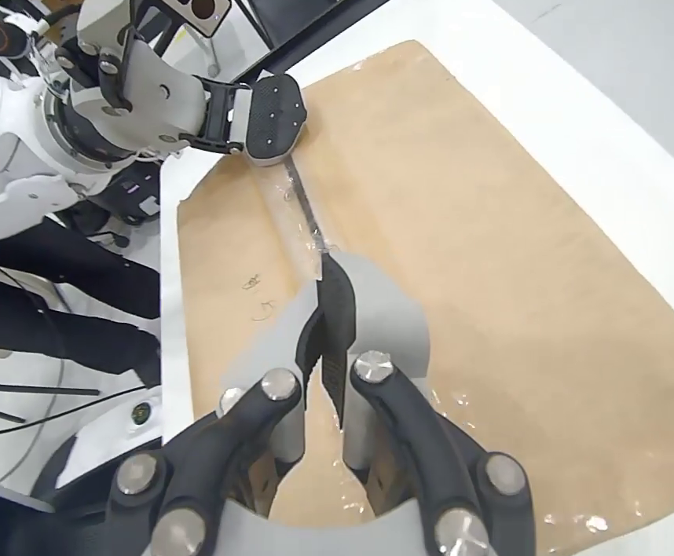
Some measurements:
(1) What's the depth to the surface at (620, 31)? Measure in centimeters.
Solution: 109.8 centimeters
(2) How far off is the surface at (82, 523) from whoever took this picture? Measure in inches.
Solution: 28.9 inches
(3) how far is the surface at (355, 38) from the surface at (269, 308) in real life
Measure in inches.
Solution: 21.5 inches
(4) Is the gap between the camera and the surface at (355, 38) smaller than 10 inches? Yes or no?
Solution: No
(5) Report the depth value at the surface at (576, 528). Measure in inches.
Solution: 5.0 inches
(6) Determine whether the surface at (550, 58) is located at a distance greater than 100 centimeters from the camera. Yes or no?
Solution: No
